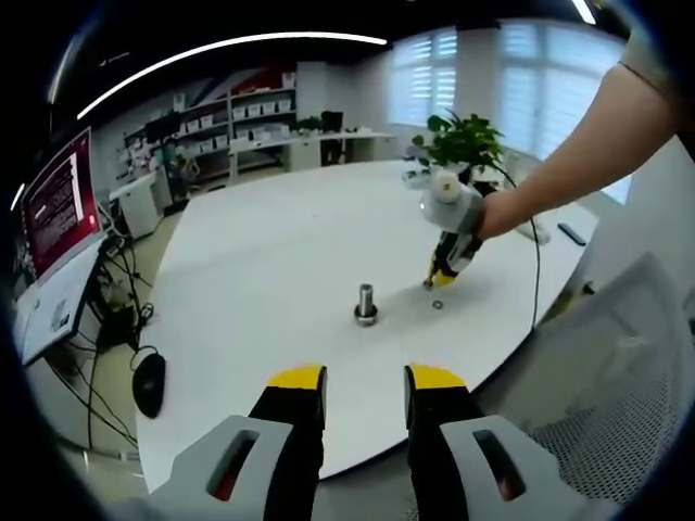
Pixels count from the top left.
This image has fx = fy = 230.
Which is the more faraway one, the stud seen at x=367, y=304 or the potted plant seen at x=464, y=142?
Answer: potted plant
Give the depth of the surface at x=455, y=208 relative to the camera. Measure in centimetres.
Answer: 27.1
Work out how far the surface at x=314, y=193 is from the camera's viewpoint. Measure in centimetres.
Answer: 80.7
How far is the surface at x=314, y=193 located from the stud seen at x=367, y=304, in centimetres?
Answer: 60.4
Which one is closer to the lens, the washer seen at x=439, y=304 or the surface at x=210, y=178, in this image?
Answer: washer seen at x=439, y=304
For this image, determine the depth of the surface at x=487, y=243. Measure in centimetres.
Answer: 55.0
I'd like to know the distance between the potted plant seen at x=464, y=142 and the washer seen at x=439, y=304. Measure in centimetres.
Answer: 74.0
